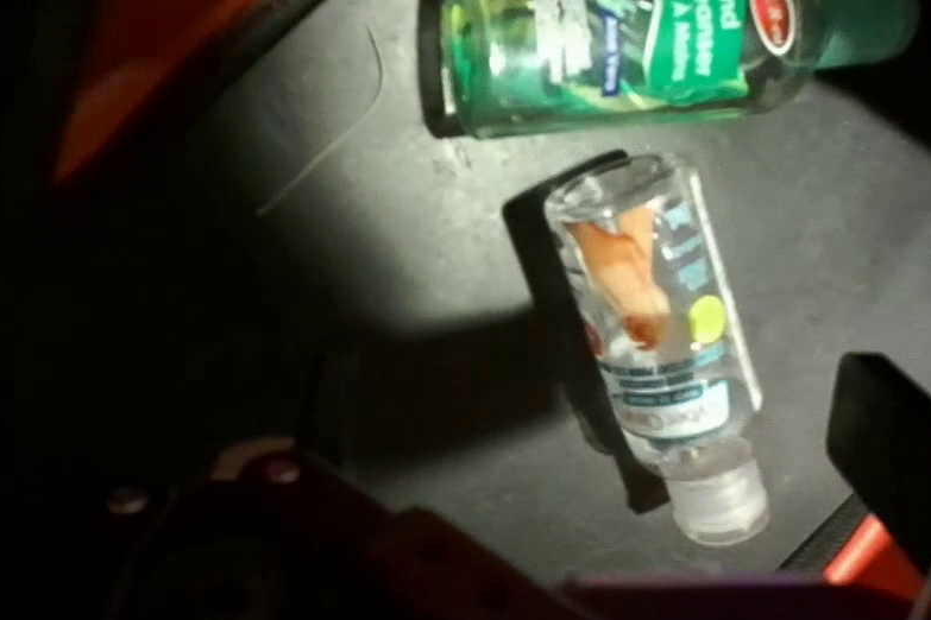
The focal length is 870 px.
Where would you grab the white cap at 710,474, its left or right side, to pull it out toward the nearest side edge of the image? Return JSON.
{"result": "right"}
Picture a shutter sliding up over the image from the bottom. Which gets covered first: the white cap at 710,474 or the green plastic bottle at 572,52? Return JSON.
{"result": "the white cap"}
